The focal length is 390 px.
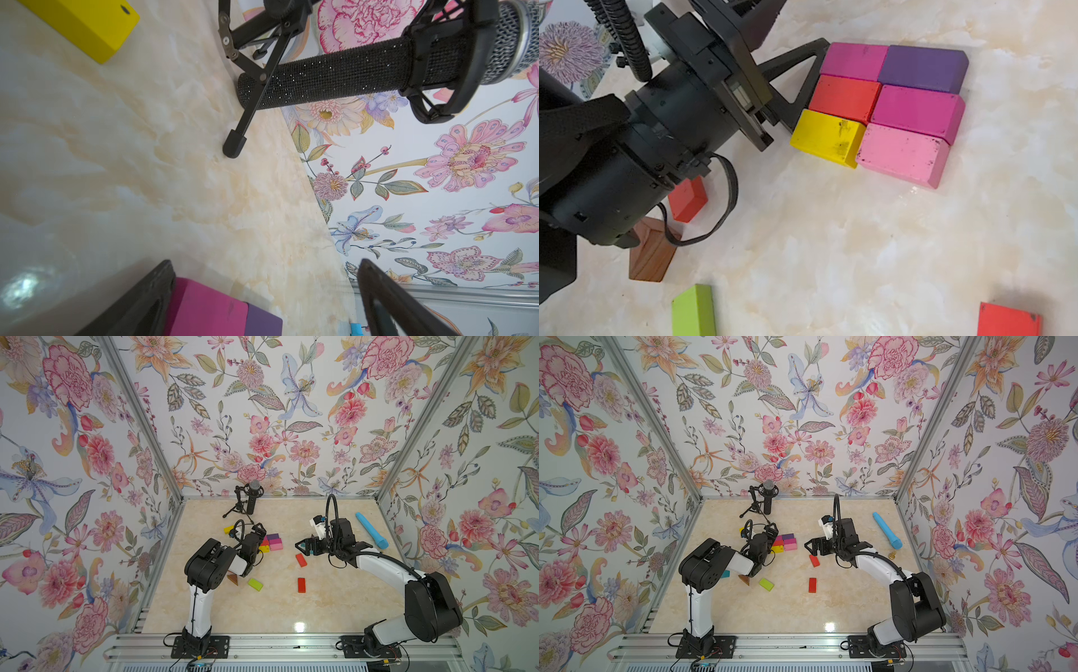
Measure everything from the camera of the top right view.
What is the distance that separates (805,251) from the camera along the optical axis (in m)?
0.294

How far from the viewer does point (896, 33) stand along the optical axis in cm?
30.3

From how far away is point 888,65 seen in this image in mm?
280

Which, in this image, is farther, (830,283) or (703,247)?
(703,247)

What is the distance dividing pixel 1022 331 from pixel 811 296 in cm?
14.5

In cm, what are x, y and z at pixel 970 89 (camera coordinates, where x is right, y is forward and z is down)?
(11.0, 24.6, -5.0)

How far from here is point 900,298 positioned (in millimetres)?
235

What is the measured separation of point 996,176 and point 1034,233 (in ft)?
0.127

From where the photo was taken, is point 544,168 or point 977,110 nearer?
point 544,168

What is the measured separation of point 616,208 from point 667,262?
160 millimetres

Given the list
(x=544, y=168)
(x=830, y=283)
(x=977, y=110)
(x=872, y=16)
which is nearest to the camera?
(x=544, y=168)

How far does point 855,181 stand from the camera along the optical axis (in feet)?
0.932

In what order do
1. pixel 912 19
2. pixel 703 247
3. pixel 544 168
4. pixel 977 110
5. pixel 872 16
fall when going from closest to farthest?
pixel 544 168 < pixel 977 110 < pixel 912 19 < pixel 872 16 < pixel 703 247

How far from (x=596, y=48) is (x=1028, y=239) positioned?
696 millimetres

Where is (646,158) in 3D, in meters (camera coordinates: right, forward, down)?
(-0.087, 0.241, -0.006)

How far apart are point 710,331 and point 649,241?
98 mm

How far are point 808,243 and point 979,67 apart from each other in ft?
0.560

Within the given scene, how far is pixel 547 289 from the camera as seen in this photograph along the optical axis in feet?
0.797

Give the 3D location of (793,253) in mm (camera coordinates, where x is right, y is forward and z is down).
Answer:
(-8, 301, 59)

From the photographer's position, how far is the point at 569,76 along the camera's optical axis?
2.239ft

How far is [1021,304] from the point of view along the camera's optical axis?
7.47 inches

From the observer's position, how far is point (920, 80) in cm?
25.7

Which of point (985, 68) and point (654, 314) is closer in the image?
point (985, 68)
